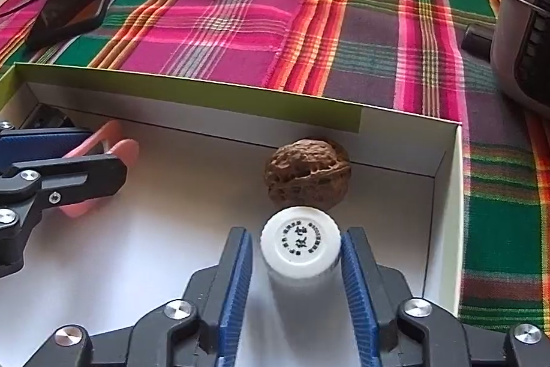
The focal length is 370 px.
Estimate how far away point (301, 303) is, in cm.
12.1
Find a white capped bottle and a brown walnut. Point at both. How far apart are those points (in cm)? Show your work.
White capped bottle: at (300, 242), depth ≈ 11.5 cm
Brown walnut: at (308, 173), depth ≈ 12.7 cm
Difference across the image ≈ 2.2 cm
Depth difference = 12.7 - 11.5 = 1.2 cm
Total distance = √(difference across the image² + depth difference²) = √(2.2² + 1.2²) = 2.5 cm
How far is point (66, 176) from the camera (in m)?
0.12
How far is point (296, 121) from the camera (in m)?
0.15
